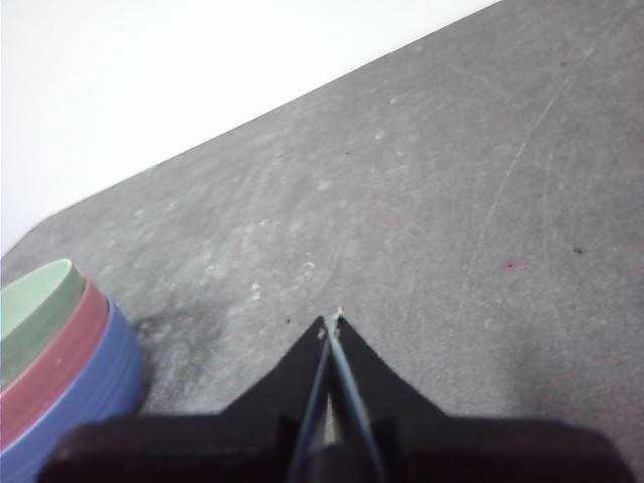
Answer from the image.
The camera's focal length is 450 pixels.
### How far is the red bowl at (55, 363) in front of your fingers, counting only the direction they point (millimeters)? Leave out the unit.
109

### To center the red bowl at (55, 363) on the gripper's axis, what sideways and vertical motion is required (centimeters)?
left: 16.1, down: 9.3

